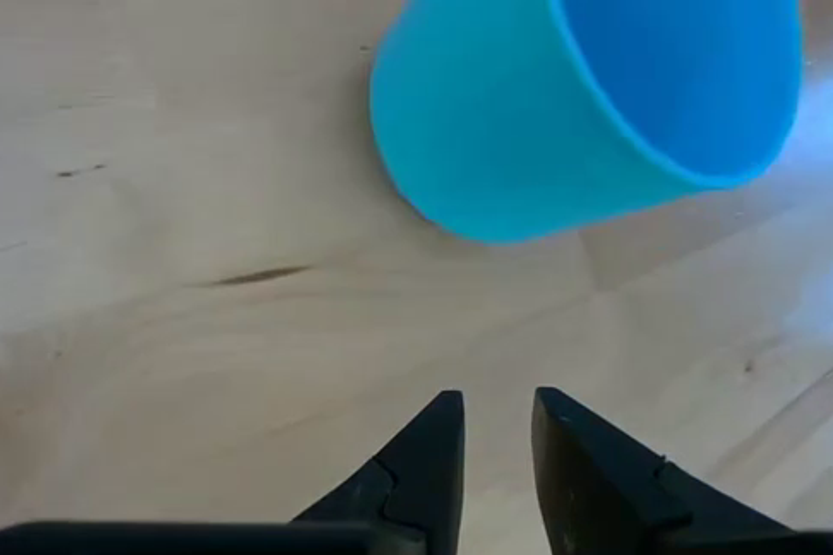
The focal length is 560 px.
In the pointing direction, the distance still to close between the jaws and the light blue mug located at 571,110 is 2 cm.
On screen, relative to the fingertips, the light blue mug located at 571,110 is higher.
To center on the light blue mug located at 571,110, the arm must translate right.
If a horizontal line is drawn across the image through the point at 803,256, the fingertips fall below it.
